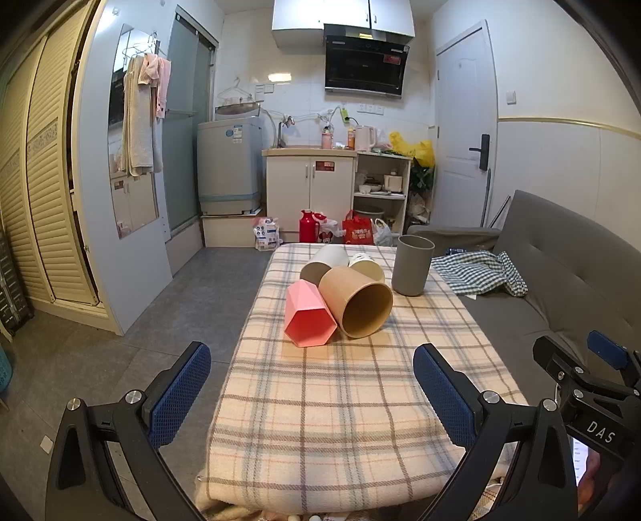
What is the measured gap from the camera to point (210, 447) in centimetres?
18.6

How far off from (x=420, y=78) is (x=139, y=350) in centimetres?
303.6

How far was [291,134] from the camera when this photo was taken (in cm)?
201.9

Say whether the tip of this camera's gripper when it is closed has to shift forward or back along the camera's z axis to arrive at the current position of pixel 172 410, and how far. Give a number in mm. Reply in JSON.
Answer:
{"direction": "back", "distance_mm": 63}

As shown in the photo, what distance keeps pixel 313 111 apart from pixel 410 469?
8.012 ft

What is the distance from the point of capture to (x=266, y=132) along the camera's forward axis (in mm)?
1994

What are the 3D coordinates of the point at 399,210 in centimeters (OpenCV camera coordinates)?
(80.2, -58.2, 209.9)

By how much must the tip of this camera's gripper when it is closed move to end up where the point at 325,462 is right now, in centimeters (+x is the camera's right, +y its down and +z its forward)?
(1.3, 14.2, 5.1)

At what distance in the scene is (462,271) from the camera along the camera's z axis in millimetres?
920

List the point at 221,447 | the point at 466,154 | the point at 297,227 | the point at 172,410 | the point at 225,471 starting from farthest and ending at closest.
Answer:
the point at 297,227 → the point at 466,154 → the point at 221,447 → the point at 225,471 → the point at 172,410

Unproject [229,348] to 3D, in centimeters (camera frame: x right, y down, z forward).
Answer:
(-36.0, 32.2, 99.8)

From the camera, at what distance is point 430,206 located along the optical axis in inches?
83.05

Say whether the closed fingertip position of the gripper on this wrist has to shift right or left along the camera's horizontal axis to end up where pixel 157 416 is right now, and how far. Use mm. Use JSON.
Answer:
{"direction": "left", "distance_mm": 49}

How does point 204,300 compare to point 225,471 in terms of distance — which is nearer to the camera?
point 225,471

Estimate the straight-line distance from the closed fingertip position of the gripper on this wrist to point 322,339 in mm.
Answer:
209

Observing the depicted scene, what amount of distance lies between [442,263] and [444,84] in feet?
5.909

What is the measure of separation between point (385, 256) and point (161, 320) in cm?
114.6

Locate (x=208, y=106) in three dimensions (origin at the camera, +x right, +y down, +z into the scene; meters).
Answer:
(-0.968, -1.568, 1.764)

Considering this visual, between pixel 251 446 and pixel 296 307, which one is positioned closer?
pixel 251 446

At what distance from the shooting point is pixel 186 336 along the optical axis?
1.035 metres

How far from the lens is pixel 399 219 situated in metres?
2.118

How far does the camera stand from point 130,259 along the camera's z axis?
1038 mm

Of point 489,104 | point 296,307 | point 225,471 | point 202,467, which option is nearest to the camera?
point 225,471

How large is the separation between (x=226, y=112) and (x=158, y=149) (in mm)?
1071

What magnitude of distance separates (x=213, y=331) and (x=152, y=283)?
0.559 meters

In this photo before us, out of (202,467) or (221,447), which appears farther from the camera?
(202,467)

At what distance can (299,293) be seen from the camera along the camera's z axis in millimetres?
349
